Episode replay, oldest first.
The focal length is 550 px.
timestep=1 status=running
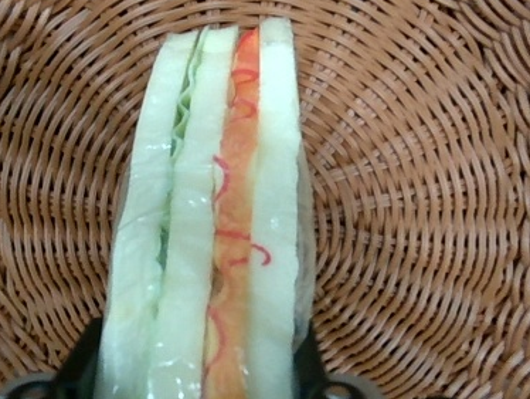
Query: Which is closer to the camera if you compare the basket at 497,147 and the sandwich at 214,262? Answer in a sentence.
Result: The nearer one is the sandwich.
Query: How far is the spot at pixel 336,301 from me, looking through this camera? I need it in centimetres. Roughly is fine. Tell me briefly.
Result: Around 23 cm.
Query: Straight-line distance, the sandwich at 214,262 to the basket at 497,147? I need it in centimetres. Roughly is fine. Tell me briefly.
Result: Roughly 13 cm.
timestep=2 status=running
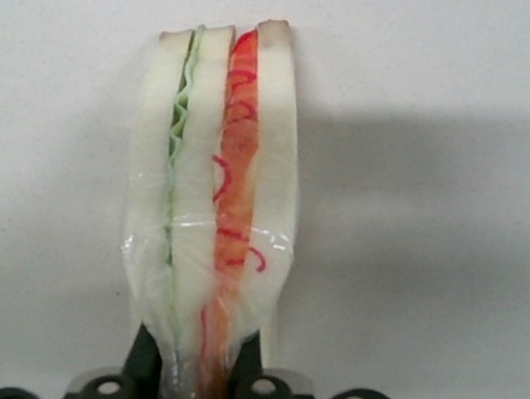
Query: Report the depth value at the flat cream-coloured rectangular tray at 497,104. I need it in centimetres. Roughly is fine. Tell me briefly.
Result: Roughly 20 cm from the viewpoint.
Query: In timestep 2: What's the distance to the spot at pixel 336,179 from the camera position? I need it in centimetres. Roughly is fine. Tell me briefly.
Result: Depth: 21 cm.
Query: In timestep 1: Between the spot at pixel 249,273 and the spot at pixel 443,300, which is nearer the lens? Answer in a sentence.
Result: That's the spot at pixel 249,273.
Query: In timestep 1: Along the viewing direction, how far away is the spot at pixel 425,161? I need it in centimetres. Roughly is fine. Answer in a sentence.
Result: The camera is 22 cm from the spot at pixel 425,161.
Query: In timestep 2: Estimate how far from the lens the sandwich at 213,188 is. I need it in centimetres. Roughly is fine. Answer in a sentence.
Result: I'd estimate 16 cm.
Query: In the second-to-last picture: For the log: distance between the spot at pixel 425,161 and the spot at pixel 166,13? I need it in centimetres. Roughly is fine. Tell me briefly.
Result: Approximately 11 cm.
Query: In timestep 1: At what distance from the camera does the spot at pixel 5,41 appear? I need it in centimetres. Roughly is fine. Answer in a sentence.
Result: Its depth is about 20 cm.
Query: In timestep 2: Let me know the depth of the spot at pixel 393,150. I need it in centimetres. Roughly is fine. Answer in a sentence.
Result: Its depth is about 21 cm.
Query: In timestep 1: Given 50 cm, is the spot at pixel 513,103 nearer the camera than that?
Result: yes
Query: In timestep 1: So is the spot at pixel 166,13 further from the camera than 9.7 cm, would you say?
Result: yes
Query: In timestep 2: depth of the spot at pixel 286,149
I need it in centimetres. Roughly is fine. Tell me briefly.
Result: 17 cm or so.
